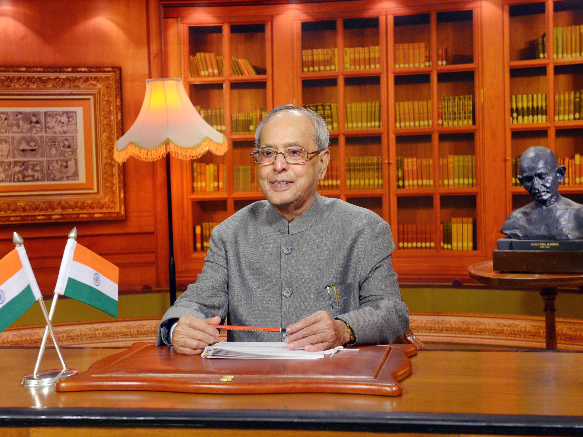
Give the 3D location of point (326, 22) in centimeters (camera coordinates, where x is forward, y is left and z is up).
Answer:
(469, -28, 158)

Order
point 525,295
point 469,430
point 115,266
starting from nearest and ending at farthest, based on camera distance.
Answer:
point 469,430
point 115,266
point 525,295

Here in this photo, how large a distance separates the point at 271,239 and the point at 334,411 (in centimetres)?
87

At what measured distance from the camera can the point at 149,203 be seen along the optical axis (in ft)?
15.6

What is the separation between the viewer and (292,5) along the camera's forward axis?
183 inches

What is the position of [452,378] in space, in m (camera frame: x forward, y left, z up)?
(1.26, -0.35, -0.35)

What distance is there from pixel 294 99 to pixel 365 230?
304cm

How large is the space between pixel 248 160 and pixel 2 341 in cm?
231

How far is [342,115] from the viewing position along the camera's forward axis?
4655 mm

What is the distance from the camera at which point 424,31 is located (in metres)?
4.66

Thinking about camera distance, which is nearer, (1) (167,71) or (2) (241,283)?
(2) (241,283)

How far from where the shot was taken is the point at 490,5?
14.3ft

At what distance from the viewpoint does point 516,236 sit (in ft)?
11.0

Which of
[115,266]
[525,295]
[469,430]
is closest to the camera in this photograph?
[469,430]

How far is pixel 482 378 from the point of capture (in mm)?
1252

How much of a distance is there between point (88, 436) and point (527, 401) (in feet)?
2.75

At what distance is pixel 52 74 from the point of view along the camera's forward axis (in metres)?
4.51

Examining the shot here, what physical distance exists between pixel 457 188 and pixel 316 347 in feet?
11.2

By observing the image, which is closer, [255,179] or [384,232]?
[384,232]

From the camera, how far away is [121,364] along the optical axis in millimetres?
1349

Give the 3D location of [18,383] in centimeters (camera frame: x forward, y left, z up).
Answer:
(135, 63, -38)

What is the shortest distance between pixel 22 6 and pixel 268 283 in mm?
3846

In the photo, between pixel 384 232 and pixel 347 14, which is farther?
pixel 347 14
